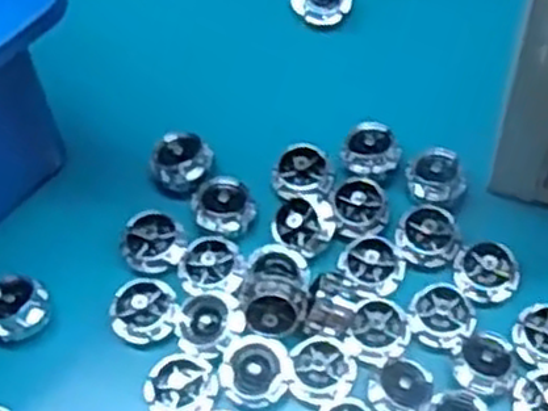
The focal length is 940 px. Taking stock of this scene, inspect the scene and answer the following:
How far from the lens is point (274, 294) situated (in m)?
0.345

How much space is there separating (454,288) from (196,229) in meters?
0.104

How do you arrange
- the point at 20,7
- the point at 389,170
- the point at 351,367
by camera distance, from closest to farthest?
the point at 20,7, the point at 351,367, the point at 389,170

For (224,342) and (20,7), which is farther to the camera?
(224,342)

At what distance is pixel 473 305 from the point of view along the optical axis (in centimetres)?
35.4

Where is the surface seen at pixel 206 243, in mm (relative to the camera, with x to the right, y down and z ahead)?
(-26, 15, 371)

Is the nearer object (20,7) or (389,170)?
(20,7)

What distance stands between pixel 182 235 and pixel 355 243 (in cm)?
6.8

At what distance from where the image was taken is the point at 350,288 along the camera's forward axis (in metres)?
0.354

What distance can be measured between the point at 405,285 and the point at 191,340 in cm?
8.4

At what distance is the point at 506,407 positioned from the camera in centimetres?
33.7

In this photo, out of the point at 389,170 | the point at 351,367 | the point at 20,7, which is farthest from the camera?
the point at 389,170

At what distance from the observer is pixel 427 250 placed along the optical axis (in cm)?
36.5

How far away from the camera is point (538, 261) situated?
14.70 inches

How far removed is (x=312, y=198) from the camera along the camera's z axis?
37.7 cm

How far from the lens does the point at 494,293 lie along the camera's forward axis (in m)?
0.355

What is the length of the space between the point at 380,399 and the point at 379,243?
0.207 ft

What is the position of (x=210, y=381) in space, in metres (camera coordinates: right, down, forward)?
(-0.023, 0.065, 0.349)

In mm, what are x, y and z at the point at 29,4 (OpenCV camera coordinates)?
(-76, -63, 304)

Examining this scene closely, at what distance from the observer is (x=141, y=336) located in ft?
1.179

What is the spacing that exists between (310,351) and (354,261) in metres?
0.040

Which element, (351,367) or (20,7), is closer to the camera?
(20,7)

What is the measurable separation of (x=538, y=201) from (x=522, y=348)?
6.5 centimetres
